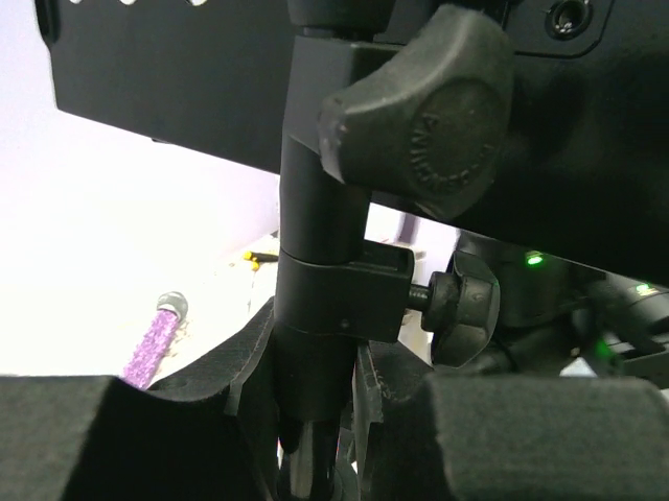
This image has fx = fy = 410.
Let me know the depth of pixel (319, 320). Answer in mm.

100 mm

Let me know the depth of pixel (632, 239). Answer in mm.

90 mm

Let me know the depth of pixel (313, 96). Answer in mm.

76 mm

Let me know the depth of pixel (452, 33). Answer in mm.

62 mm

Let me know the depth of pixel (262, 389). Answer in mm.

94 mm

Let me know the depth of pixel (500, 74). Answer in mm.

65 mm

